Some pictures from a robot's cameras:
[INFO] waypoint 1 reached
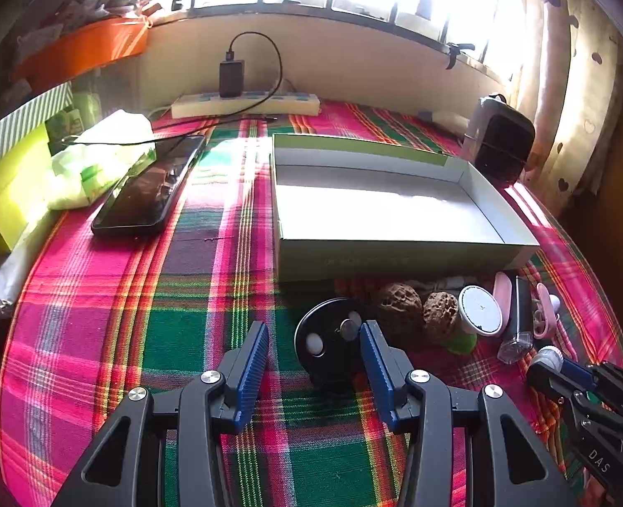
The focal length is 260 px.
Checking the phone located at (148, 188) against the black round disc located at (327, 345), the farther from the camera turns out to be the phone.
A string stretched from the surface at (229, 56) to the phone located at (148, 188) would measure 11.8 inches.
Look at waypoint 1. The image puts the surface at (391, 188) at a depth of 9.7 inches.
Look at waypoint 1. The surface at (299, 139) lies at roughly 9.0 inches from the camera.
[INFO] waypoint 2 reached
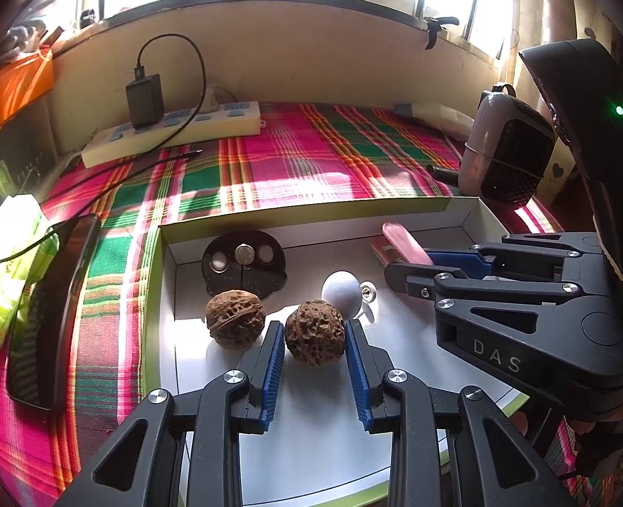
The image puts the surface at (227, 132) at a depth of 10.8 inches.
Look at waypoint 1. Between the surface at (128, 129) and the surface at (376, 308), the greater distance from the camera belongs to the surface at (128, 129).
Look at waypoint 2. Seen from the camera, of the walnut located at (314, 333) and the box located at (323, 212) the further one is the box.
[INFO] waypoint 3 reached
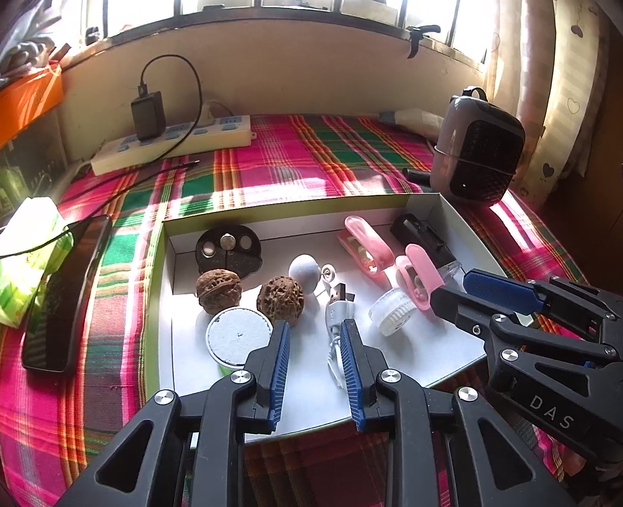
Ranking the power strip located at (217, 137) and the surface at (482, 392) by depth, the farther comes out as the power strip located at (217, 137).
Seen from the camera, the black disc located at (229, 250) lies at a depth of 6.5 inches.
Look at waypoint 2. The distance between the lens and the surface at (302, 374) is 4.6 inches.
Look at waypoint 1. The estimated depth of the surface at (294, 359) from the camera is 4.9 inches.
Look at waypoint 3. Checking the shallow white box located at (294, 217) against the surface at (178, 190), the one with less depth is the shallow white box located at (294, 217).
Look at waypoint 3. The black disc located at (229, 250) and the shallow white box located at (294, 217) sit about 2.2 inches from each other.
